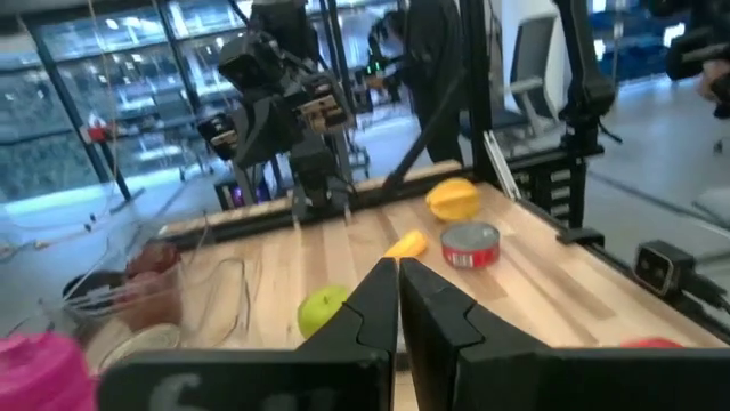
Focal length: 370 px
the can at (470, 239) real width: 78 mm
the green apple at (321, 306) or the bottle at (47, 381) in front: The bottle
